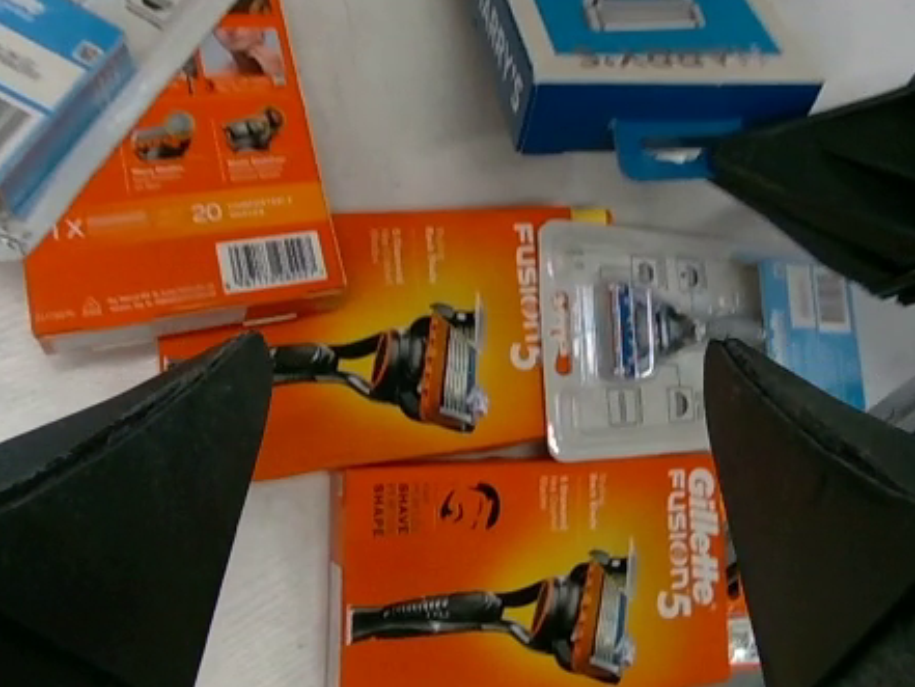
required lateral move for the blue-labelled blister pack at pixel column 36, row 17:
left
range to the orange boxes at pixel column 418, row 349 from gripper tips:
18.5 cm
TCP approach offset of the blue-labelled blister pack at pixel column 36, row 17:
14.0 cm
